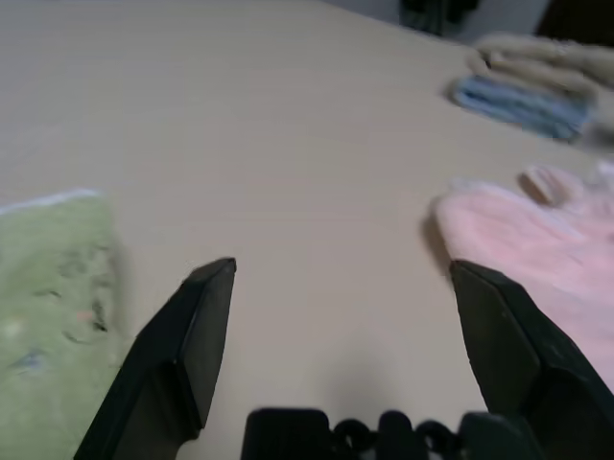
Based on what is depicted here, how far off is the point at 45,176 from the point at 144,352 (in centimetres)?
27.4

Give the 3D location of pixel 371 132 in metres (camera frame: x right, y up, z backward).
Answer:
(0.068, 0.109, -0.398)

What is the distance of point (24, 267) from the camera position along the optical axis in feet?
0.500

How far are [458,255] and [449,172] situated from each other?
0.430ft

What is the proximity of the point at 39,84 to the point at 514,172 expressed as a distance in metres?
0.511

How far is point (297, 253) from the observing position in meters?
0.243

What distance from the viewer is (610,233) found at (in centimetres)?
29.8

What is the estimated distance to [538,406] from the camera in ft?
0.247

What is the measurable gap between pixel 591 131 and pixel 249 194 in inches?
17.54

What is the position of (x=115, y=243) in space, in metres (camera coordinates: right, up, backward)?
(-0.120, -0.005, -0.235)

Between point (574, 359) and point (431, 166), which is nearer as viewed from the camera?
point (574, 359)

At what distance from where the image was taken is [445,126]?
1.416ft

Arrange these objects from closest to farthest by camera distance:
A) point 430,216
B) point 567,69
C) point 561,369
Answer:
1. point 561,369
2. point 430,216
3. point 567,69

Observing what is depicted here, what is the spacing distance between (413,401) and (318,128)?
11.39 inches

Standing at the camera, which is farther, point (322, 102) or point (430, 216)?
point (322, 102)

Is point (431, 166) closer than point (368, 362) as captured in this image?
No

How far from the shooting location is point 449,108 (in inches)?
18.76

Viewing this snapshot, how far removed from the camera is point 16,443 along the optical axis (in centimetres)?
11.6

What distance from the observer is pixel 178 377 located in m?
0.075

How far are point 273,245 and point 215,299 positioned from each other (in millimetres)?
146

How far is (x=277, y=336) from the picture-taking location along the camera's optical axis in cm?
19.4

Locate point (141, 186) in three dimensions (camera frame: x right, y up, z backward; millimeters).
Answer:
(-126, 38, -284)

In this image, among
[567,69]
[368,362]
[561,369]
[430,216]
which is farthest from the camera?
[567,69]
